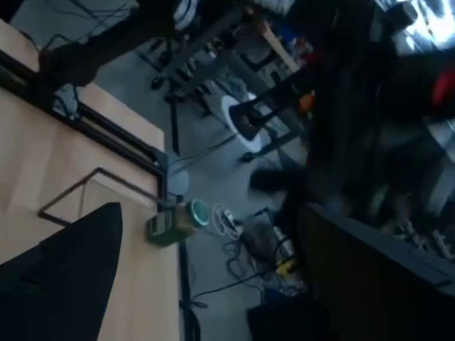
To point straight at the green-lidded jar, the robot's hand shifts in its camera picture down.
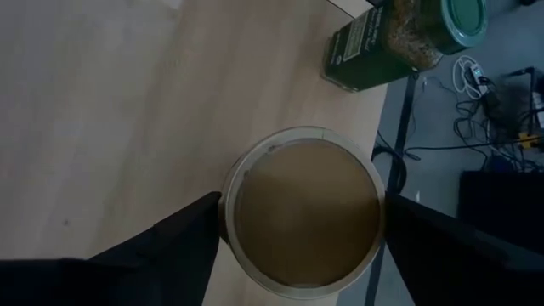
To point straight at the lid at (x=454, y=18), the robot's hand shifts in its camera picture up.
